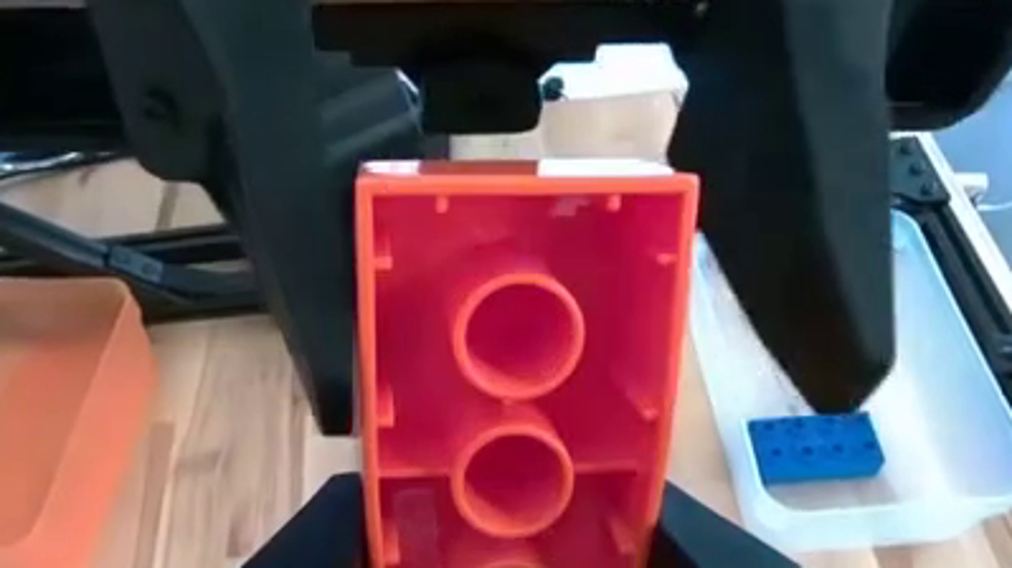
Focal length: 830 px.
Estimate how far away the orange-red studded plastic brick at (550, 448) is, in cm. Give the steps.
Actual size ~ 3.1 cm
Edge pixels: (366, 448), (665, 448)
Size in the image = 665 - 366 = 299 px
Depth = focal length * actual size / size in the image = 830 * 3.1 / 299 = 8.6 cm
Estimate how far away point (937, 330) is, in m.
0.488
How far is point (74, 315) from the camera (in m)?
0.553
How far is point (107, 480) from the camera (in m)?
0.500
